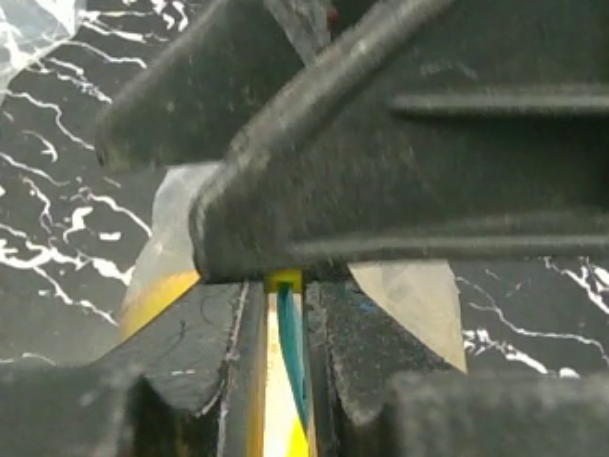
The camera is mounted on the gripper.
[request] which is nearer, pixel column 36, row 121 or pixel column 181, row 435
(A) pixel column 36, row 121
(B) pixel column 181, row 435
[reply] B
[request] Between pixel column 344, row 205 and pixel column 491, row 274, which is further from where the shot was taken?
(A) pixel column 344, row 205
(B) pixel column 491, row 274
[reply] B
[request] In this image, which is closer: pixel column 36, row 179 or pixel column 323, row 101?
(A) pixel column 36, row 179
(B) pixel column 323, row 101
[reply] B
[request] Is pixel column 223, row 249 out past 200 millimetres from the camera?
(A) Yes
(B) No
[reply] B
[request] I'd like to know the distance between pixel column 344, row 205 and pixel column 36, row 121.
(A) 371 millimetres
(B) 626 millimetres
[reply] A
